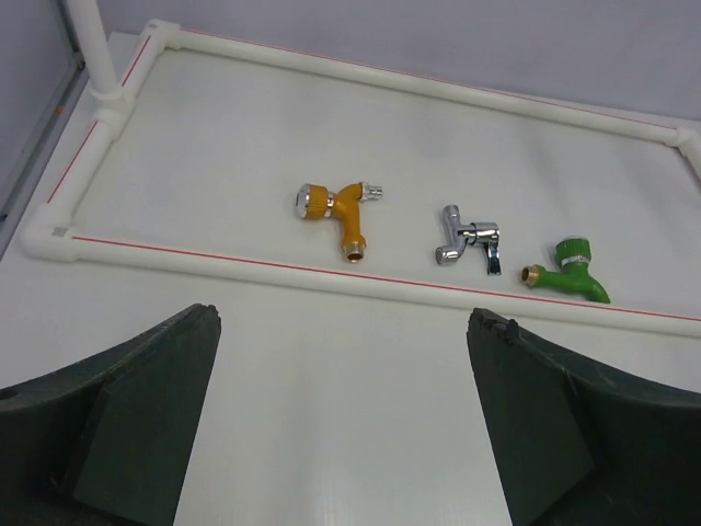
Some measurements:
Counting pixel columns from the left edge, does the orange-gold faucet at (318, 203) sit in a lower-numbered column than the green faucet at (573, 252)? Yes
Which side should I shove the green faucet at (573, 252) from, left or right, so it slides out of the frame across the more distant side edge? Right
If you nudge a selection box from the silver faucet at (471, 235) to the orange-gold faucet at (318, 203) on this image using arrow keys, do you press right or left? Left
A person stands in front of the camera, facing it. Which of their hands, right or left, is nearer to the silver faucet at (471, 235)? Left
